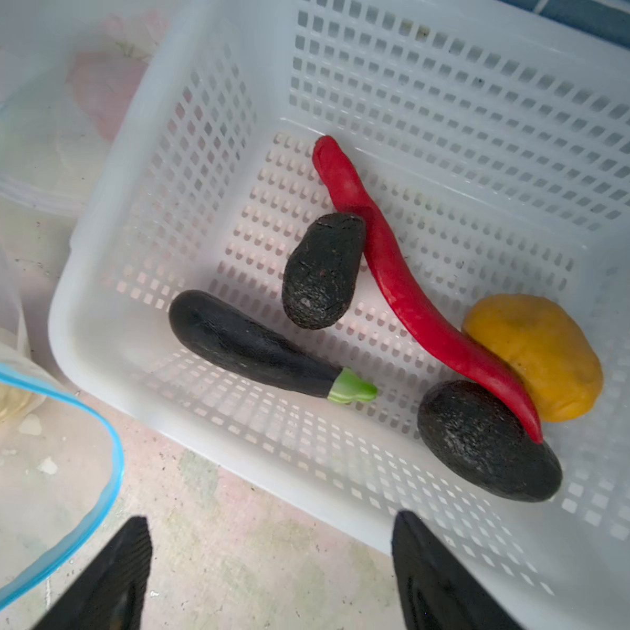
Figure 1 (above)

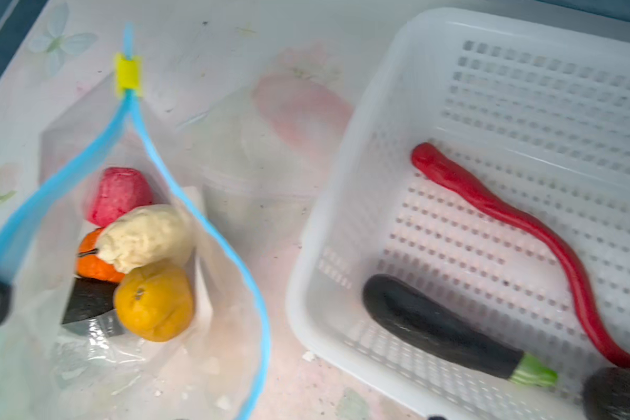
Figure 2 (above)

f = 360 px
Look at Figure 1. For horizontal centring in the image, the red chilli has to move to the left.
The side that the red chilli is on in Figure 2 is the right.
